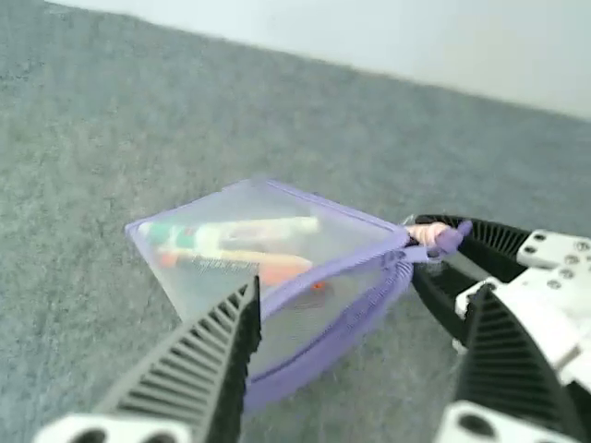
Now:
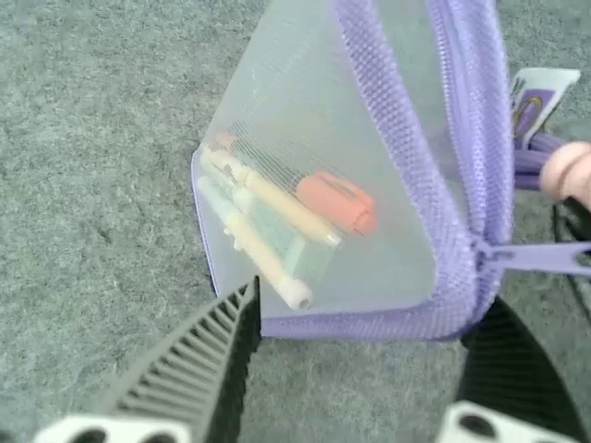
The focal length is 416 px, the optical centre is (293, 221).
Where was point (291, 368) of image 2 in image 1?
[304, 424]
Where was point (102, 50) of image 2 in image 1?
[188, 162]
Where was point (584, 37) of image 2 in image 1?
[537, 197]
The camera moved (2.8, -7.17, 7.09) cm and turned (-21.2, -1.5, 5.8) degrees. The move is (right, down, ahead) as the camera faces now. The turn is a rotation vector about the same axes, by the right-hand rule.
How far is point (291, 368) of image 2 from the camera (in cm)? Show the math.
Match in image 1: (304, 424)
Lens distortion: small
With the camera's turn undone = (304, 424) rotated by (21.2, 1.5, -5.8) degrees = (325, 254)
Disparity in y = 254 − 368 = -114 px
Pixels from centre = 254 − 221 = 33 px
Depth = (focal length × move down − pixels from centre × move ahead) ÷ disparity = (416 × (-7.17) − 33 × 7.09) ÷ (-114) = (-2982.72 − 233.97) ÷ (-114) = -3216.69 ÷ (-114) = 28.2 cm
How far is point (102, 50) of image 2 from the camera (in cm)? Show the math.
Match in image 1: (188, 162)
Lens distortion: small
With the camera's turn undone = (188, 162) rotated by (21.2, 1.5, -5.8) degrees = (172, 2)
Disparity in x = 172 − 102 = 70 px
Pixels from centre = 172 − 293 = -121 px
Depth = (focal length × move right − pixels from centre × move ahead) ÷ disparity = (416 × 2.8 − (-121) × 7.09) ÷ 70 = (1164.8 − (-857.89)) ÷ 70 = 2022.69 ÷ 70 = 28.9 cm
